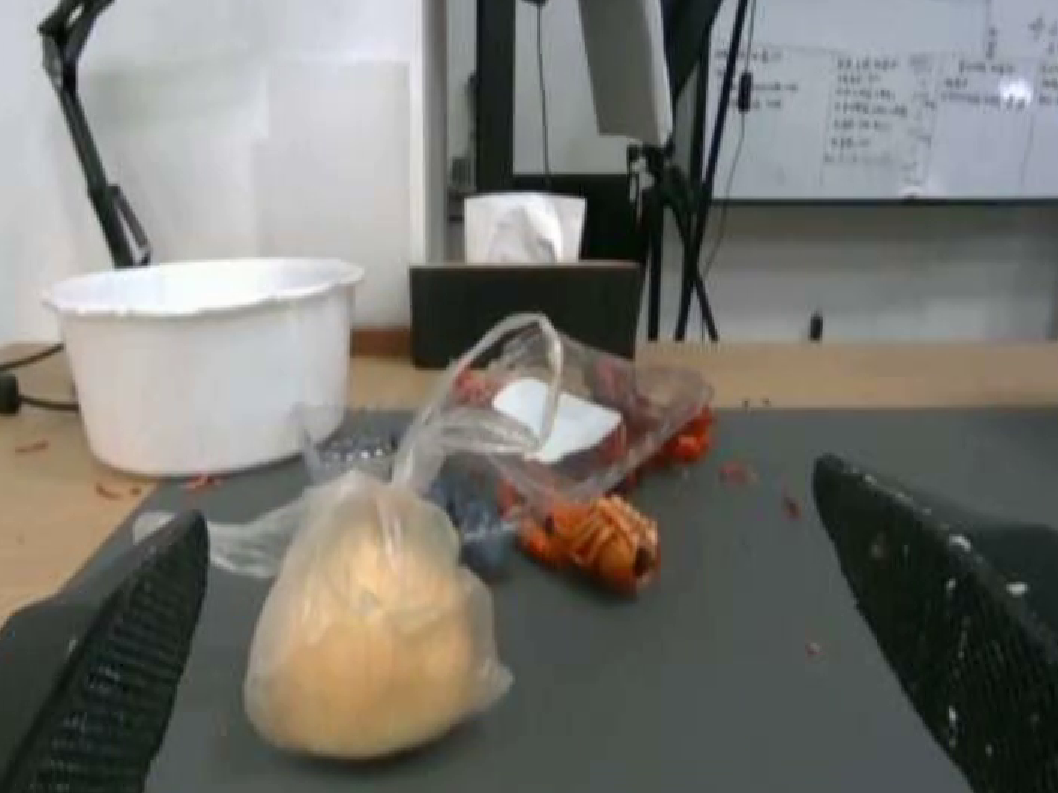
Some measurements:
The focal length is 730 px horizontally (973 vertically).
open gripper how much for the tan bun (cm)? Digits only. 8.1
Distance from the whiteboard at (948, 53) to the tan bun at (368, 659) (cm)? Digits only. 285.6
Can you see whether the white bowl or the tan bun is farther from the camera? white bowl
